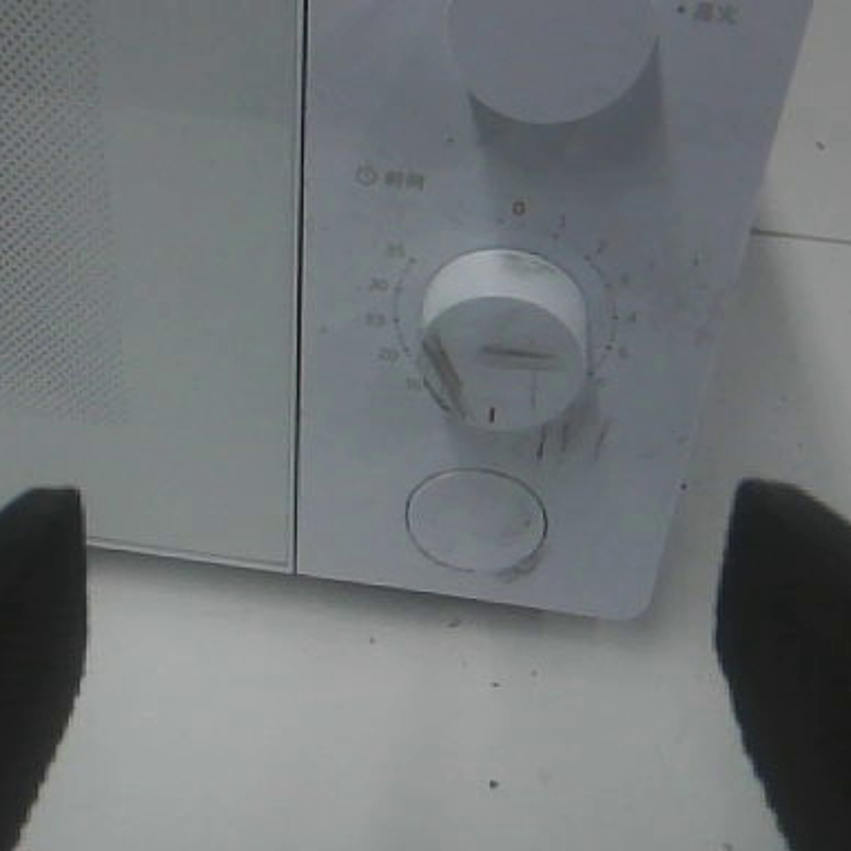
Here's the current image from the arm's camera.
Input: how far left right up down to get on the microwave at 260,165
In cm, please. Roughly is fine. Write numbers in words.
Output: left three centimetres, up one centimetre
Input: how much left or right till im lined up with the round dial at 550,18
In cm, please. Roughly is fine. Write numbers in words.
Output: right three centimetres
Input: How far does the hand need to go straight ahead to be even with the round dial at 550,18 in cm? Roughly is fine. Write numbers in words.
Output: ten centimetres
